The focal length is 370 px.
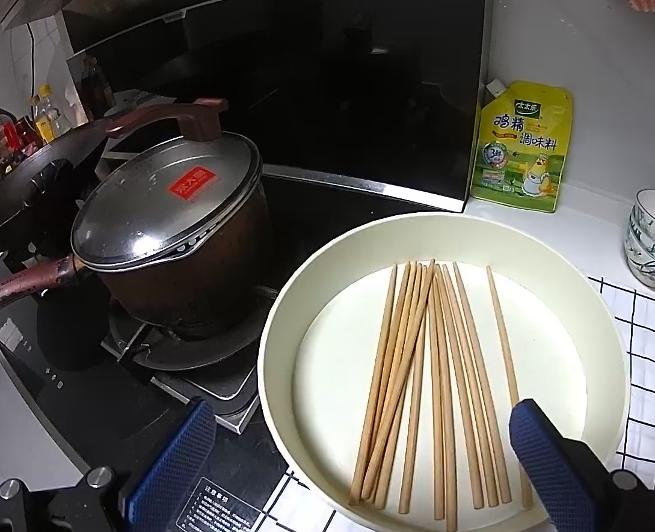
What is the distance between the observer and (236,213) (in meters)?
0.277

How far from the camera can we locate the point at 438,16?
311mm

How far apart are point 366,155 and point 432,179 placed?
9.5cm

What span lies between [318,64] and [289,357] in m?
0.356

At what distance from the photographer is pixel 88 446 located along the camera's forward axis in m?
0.299

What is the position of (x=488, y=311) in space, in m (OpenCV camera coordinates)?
(0.152, 0.042, 0.324)

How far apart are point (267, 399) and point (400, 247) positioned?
0.203 meters

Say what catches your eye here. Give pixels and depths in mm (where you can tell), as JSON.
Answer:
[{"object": "stove", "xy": [219, 393], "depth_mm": 320}, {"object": "black wok", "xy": [21, 194]}, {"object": "lidded dark pot", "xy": [177, 249], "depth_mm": 251}, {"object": "round cream tray", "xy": [302, 285], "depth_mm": 316}]

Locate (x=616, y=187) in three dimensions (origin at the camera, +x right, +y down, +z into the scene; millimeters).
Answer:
(401, -122, 395)

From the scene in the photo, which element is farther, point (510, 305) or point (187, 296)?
point (510, 305)

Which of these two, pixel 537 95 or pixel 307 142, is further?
pixel 307 142

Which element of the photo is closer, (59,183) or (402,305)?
(402,305)

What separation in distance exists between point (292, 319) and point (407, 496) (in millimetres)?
171

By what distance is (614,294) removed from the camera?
0.325m

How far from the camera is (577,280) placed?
274 millimetres

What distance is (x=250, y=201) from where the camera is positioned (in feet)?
0.969

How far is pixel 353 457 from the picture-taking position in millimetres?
250

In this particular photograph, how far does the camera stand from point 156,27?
1.546 feet
